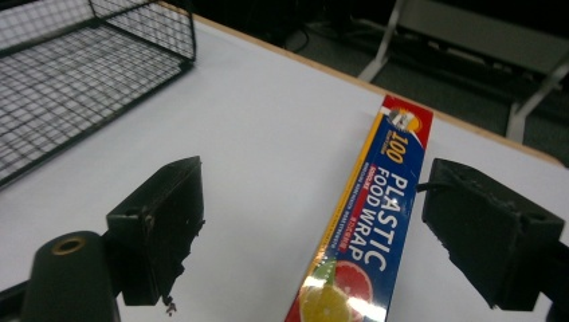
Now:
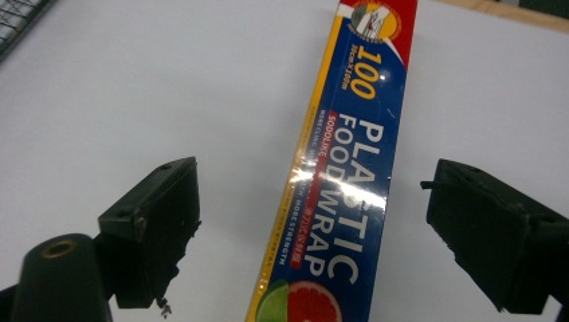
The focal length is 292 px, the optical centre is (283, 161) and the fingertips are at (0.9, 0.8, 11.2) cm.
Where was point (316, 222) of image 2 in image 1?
[358, 227]
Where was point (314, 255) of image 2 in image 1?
[356, 246]
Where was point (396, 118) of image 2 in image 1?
[416, 177]
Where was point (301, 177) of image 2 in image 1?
[349, 198]
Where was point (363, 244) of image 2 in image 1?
[390, 248]
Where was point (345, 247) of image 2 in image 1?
[378, 247]
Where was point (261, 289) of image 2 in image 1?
[317, 258]
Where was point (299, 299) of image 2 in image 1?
[343, 272]
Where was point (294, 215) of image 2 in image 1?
[343, 219]
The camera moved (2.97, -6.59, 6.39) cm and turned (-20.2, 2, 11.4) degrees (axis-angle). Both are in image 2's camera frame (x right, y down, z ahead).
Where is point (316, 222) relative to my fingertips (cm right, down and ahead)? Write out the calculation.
Same point in image 1: (358, 227)
Lens distortion: small
With the camera's turn undone = (358, 227) rotated by (20.2, -2, -11.4) degrees = (348, 108)
Parallax in y = 108 - 222 = -114 px
Pixels from centre = 108 - 161 = -53 px
Depth = (focal length × move down - pixels from centre × move ahead) / parallax = (292 × (-6.59) - (-53) × 6.39) / (-114) = (-1924.28 - (-338.67)) / (-114) = -1585.61 / (-114) = 13.9 cm
Right of the camera = (x - centre x) × depth / focal length = (316 - 283) × 13.9 / 292 = 1.6 cm
Down from the camera = (y - centre y) × depth / focal length = (222 - 161) × 13.9 / 292 = 2.9 cm
From the fingertips = (right, down, depth) - fingertips = (1.6, 2.9, 13.9) - (0.9, 0.8, 11.2) = (0.7, 2.1, 2.7) cm
If I closed now, would that point be between the fingertips? no
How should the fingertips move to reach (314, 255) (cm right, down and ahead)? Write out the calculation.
Same point in image 1: (356, 246)
Lens distortion: small
With the camera's turn undone = (356, 246) rotated by (20.2, -2, -11.4) degrees = (348, 127)
Parallax in y = 127 - 255 = -128 px
Pixels from centre = 127 - 161 = -34 px
Depth = (focal length × move down - pixels from centre × move ahead) / parallax = (292 × (-6.59) - (-34) × 6.39) / (-128) = (-1924.28 - (-217.26)) / (-128) = -1707.02 / (-128) = 13.3 cm
Right of the camera = (x - centre x) × depth / focal length = (314 - 283) × 13.3 / 292 = 1.4 cm
Down from the camera = (y - centre y) × depth / focal length = (255 - 161) × 13.3 / 292 = 4.3 cm
From the fingertips = (right, down, depth) - fingertips = (1.4, 4.3, 13.3) - (0.9, 0.8, 11.2) = (0.5, 3.5, 2.1) cm
If I closed now, would that point be between the fingertips? no
